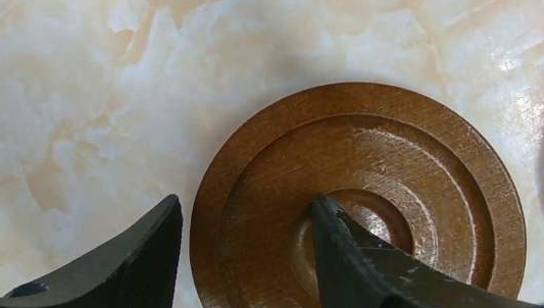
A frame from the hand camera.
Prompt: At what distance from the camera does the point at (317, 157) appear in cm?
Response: 14.7

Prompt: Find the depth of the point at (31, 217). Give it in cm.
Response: 16.1

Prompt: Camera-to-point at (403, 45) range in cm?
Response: 14.9

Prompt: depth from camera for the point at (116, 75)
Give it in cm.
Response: 15.4

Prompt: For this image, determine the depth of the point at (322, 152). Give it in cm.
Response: 14.7

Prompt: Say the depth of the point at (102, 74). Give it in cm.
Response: 15.5

